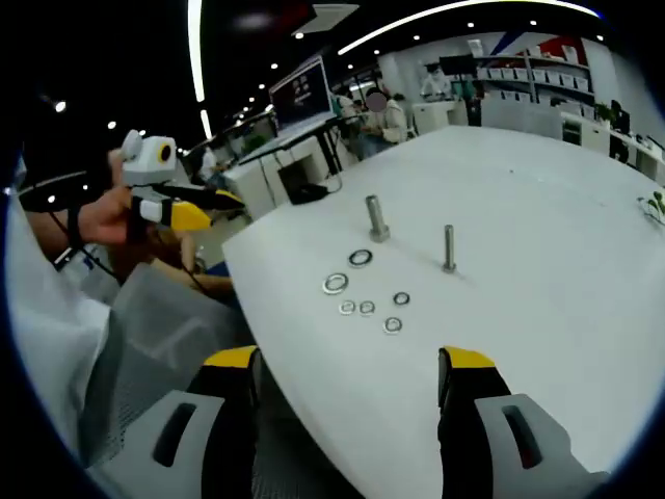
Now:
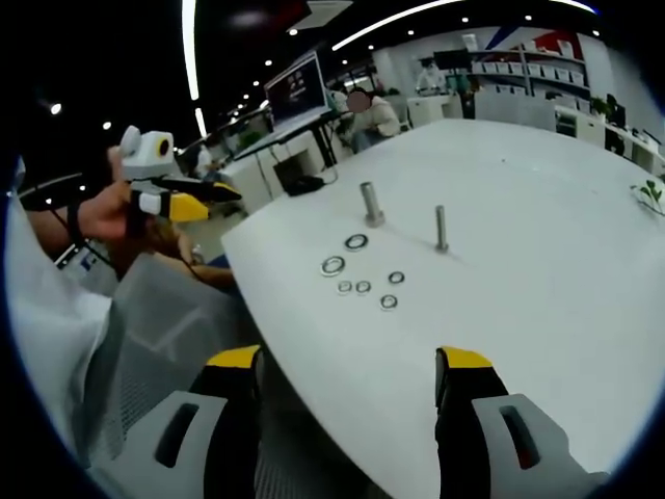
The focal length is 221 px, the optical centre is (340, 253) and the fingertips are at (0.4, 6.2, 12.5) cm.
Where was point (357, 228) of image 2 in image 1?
[362, 242]
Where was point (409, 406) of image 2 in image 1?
[411, 416]
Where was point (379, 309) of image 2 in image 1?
[383, 332]
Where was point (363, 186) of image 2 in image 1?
[368, 199]
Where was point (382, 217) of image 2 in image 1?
[388, 232]
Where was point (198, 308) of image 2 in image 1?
[198, 316]
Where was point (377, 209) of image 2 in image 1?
[382, 223]
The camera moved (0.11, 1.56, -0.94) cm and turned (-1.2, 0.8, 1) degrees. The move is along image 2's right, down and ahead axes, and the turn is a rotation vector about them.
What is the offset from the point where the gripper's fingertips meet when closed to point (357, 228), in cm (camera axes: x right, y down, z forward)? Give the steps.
Match in image 1: (362, 242)
Lens distortion: small
Without the rotation = (362, 242) rotated by (1.2, -0.8, -1) degrees = (359, 237)
Shift in y = 237 - 228 = 9 px, too small to triangulate
Depth: about 35.5 cm
Right of the camera: about 2.8 cm
Down from the camera: about -4.2 cm
Offset = (right, down, depth) - fingertips = (2.8, -4.2, 35.5) - (0.4, 6.2, 12.5) = (2.4, -10.4, 23.0) cm
Would closing now pinch that exact spot? no
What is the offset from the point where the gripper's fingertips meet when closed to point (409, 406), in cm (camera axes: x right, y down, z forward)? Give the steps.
Match in image 1: (411, 416)
Lens distortion: too large to triangulate
Depth: about 13.7 cm
Right of the camera: about 5.5 cm
Down from the camera: about 12.0 cm
Offset = (right, down, depth) - fingertips = (5.5, 12.0, 13.7) - (0.4, 6.2, 12.5) = (5.1, 5.8, 1.2) cm
Would closing now pinch that exact spot? no
